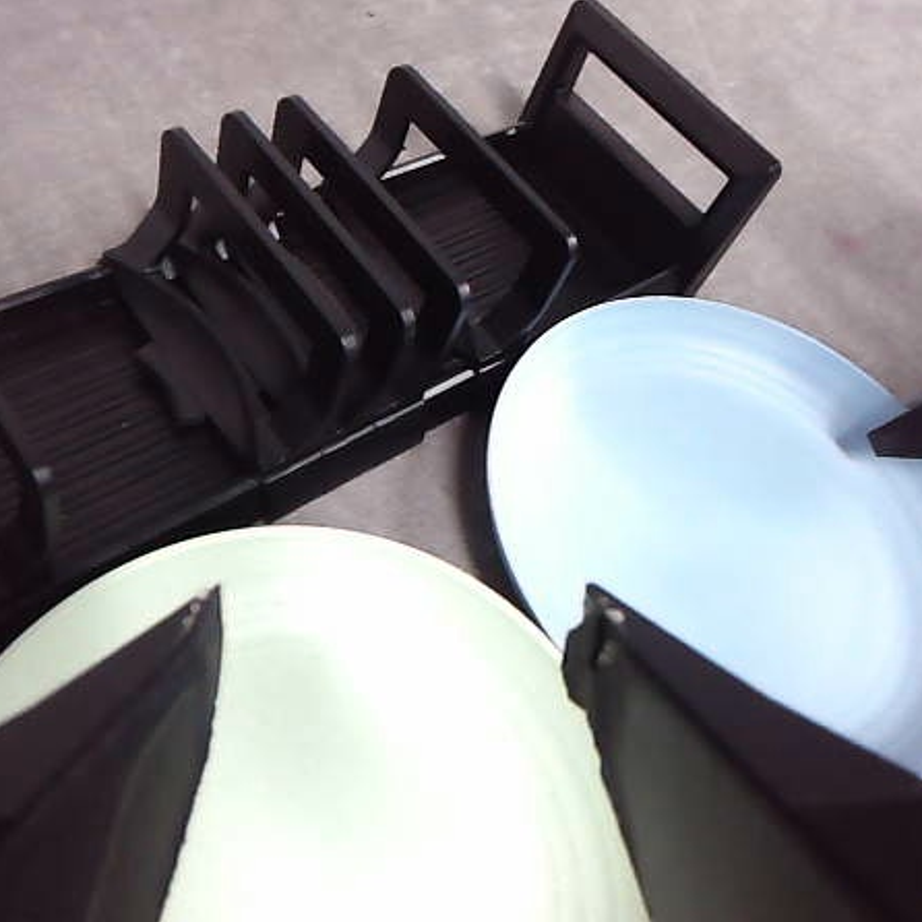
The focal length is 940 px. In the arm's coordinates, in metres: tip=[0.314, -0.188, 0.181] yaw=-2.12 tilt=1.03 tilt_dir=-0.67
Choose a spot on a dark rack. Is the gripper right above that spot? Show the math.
Dark rack: pixel (251, 261)
Spot straight below the gripper: (289, 888)
Offset right in the image ≈ -0.033 m
Offset up in the image ≈ 0.172 m
Image right, in the arm's axes = (cos(yaw), sin(yaw)) = (cos(-2.12), sin(-2.12)) = (-0.522, -0.853)
Image up, in the arm's axes = (-sin(yaw), cos(yaw)) = (0.853, -0.522)
Move = offset right * image right + offset up * image up = -0.033 * (-0.522, -0.853) + 0.172 * (0.853, -0.522) = (0.164, -0.062) m
Goal = tip + move = (0.314, -0.188) + (0.164, -0.062) = (0.478, -0.250) m
Distance to move = sqrt(0.164^2 + (-0.062)^2) = 0.175 m
Lined up (within 0.02 m)? 0.175 >= 0.02, so no
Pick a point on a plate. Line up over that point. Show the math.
Plate: pixel (683, 459)
Spot straight below the gripper: (289, 888)
Offset right in the image ≈ 0.147 m
Offset up in the image ≈ 0.164 m
Image right, in the arm's axes = (cos(yaw), sin(yaw)) = (cos(-2.12), sin(-2.12)) = (-0.522, -0.853)
Image up, in the arm's axes = (-sin(yaw), cos(yaw)) = (0.853, -0.522)
Move = offset right * image right + offset up * image up = 0.147 * (-0.522, -0.853) + 0.164 * (0.853, -0.522) = (0.063, -0.211) m
Goal = tip + move = (0.314, -0.188) + (0.063, -0.211) = (0.377, -0.399) m
Distance to move = sqrt(0.063^2 + (-0.211)^2) = 0.220 m
Lined up before the move (within 0.02 m)? 0.220 >= 0.02, so no
